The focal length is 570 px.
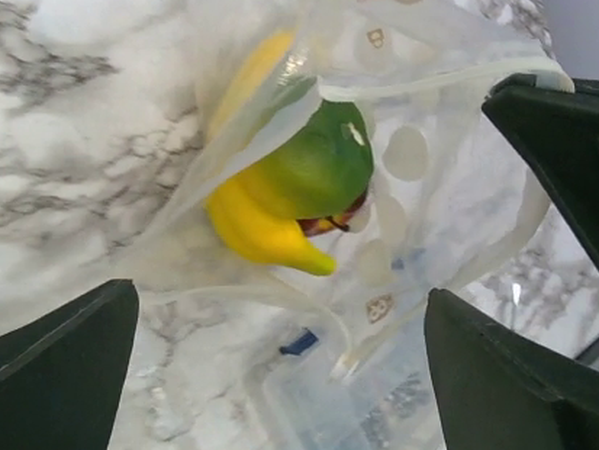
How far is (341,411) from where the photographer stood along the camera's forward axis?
42.5 cm

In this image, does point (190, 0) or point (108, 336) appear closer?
point (108, 336)

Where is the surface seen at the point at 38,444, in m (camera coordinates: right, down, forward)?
(-0.045, 0.038, 0.096)

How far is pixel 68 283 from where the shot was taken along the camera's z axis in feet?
1.06

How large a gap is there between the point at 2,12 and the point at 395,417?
396 mm

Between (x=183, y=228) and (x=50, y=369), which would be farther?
(x=183, y=228)

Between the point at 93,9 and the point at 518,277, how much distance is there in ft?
1.55

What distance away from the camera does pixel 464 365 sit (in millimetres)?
113

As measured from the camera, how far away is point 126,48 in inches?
14.15

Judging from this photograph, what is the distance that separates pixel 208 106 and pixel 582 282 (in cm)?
51.8

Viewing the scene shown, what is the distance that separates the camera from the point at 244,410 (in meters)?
0.38

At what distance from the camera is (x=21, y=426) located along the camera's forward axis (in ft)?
0.29

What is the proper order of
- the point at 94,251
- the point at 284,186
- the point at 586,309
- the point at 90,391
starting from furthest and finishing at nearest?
the point at 586,309, the point at 94,251, the point at 284,186, the point at 90,391

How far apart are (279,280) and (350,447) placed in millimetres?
140

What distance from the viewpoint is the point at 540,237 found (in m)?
0.63

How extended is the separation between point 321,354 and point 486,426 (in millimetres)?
326

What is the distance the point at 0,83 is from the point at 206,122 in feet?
0.42

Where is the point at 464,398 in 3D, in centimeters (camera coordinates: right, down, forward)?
(3.3, 3.4, 11.2)

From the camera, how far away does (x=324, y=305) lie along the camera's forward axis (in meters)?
0.43

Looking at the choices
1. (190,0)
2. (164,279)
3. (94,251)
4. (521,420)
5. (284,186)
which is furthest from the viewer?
(190,0)

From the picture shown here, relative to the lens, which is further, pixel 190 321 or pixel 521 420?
pixel 190 321

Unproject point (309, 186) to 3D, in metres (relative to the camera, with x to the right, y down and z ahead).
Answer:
(0.005, -0.019, 0.283)

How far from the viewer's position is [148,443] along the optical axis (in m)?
0.34
